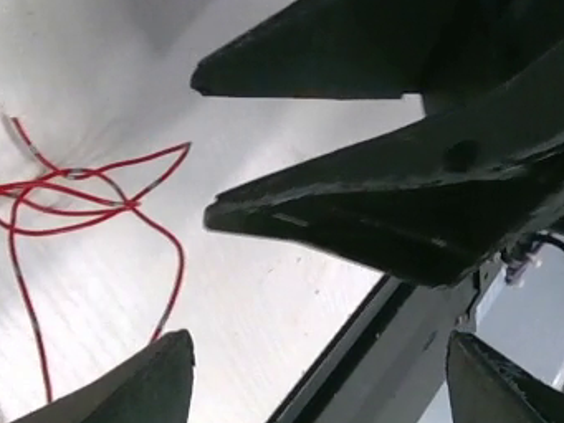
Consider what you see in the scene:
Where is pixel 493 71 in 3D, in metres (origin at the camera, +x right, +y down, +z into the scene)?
(0.062, -0.041, 0.190)

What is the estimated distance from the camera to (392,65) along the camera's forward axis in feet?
0.705

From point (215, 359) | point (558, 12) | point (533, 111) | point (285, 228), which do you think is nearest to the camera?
point (533, 111)

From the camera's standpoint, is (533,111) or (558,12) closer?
(533,111)

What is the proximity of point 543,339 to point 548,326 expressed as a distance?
18 mm

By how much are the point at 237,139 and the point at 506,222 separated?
120 millimetres

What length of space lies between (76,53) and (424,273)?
12.3cm

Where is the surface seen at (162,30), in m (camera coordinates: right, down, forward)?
(-0.038, -0.058, 0.217)

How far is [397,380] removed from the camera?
0.439 metres

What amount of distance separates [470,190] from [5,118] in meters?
0.130

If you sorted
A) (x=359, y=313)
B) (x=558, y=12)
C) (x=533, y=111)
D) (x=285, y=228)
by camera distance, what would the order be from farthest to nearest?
(x=359, y=313)
(x=285, y=228)
(x=558, y=12)
(x=533, y=111)

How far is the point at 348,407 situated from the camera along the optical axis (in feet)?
1.286

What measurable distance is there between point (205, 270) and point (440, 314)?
0.256 meters

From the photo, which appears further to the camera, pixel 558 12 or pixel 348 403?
pixel 348 403

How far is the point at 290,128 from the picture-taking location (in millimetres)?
280

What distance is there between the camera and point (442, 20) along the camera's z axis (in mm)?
200

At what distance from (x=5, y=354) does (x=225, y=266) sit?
0.096 m

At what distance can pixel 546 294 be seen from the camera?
0.711 meters

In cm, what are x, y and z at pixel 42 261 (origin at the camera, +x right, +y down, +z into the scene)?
(-7.3, 1.6, 20.3)

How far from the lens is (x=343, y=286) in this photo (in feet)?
1.158

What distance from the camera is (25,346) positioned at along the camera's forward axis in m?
0.206

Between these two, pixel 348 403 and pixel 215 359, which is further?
pixel 348 403

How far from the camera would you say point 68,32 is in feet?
0.628
